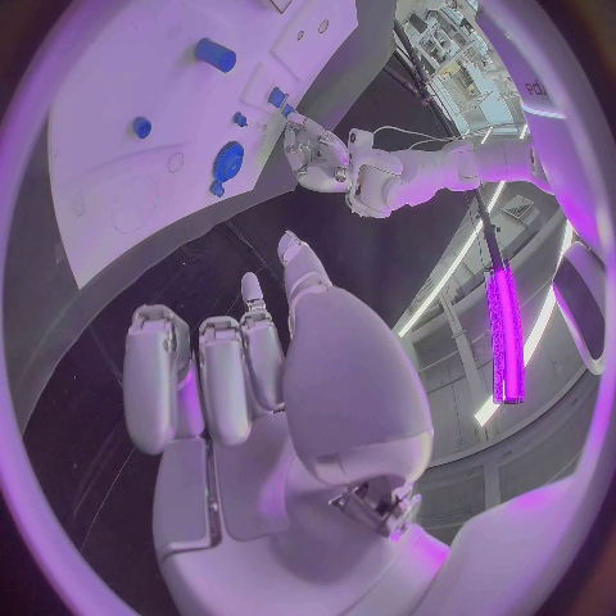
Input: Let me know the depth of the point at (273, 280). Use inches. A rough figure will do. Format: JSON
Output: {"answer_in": 36}
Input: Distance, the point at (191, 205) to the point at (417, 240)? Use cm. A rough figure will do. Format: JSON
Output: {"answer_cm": 131}
